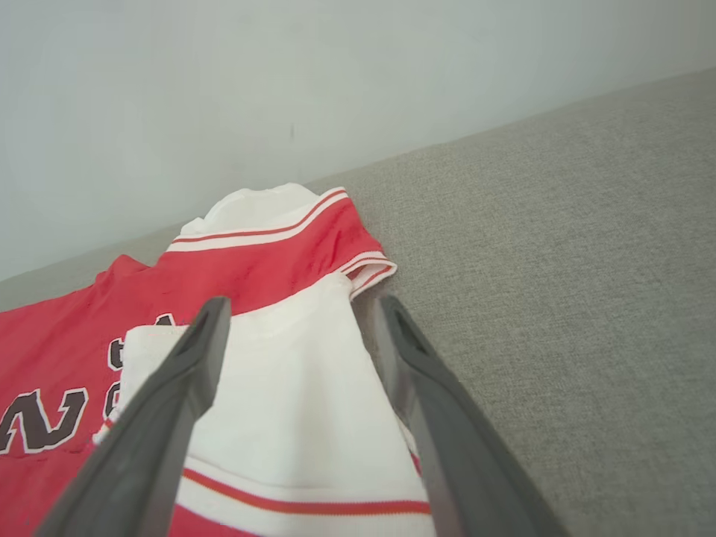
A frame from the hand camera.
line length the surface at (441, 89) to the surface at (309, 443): 0.39 m.
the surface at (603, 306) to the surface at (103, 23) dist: 0.49 m.
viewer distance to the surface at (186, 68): 0.38 m.
